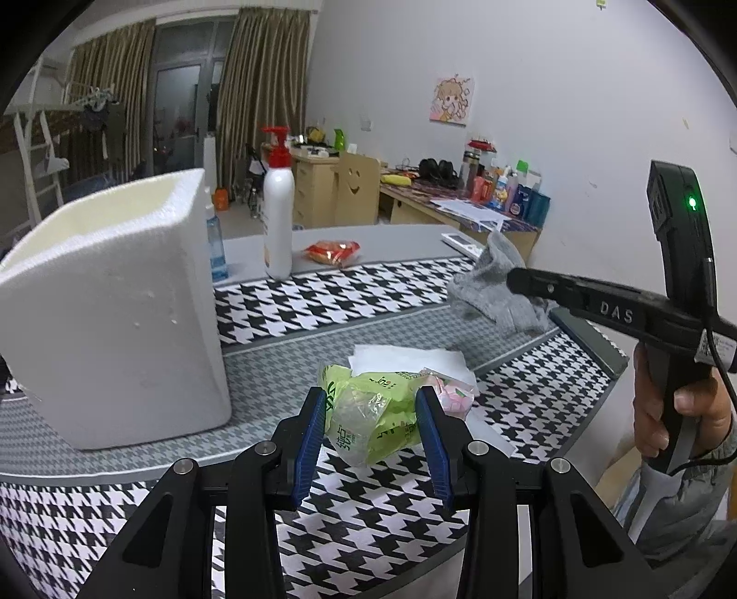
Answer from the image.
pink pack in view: Yes.
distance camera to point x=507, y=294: 8 inches.
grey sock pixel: x=498, y=300
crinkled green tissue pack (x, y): x=369, y=415
